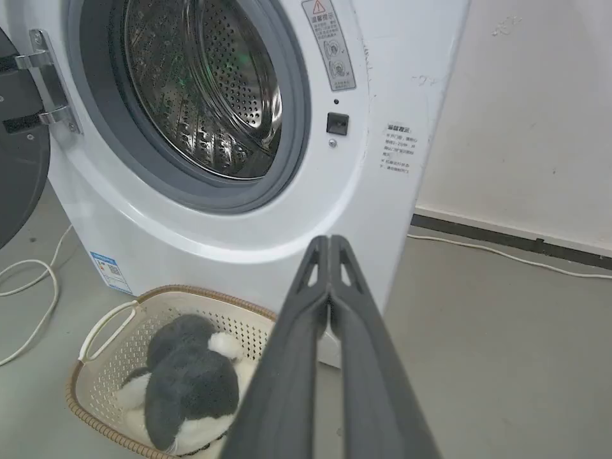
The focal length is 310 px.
> Identify the one closer to the camera: the washing machine at <272, 217> or the point at <428, 204>.
The washing machine at <272, 217> is nearer the lens.
> Find the black-and-white plush laundry and give the pixel.
<189, 383>
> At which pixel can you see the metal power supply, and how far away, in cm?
I can't tell, because I don't see any metal power supply.
